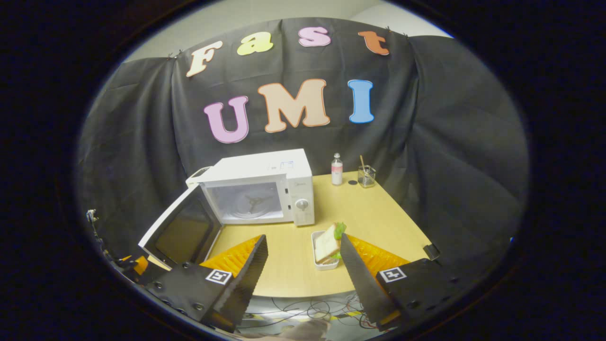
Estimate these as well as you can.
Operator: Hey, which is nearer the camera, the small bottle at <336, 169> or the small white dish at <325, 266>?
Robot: small white dish
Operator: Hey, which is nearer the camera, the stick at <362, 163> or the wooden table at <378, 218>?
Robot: wooden table
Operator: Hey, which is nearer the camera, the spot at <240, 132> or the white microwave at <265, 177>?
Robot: white microwave at <265, 177>
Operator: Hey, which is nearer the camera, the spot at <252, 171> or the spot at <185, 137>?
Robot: spot at <252, 171>
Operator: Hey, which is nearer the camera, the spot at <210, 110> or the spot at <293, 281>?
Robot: spot at <293, 281>
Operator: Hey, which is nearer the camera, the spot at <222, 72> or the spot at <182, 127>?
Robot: spot at <222, 72>
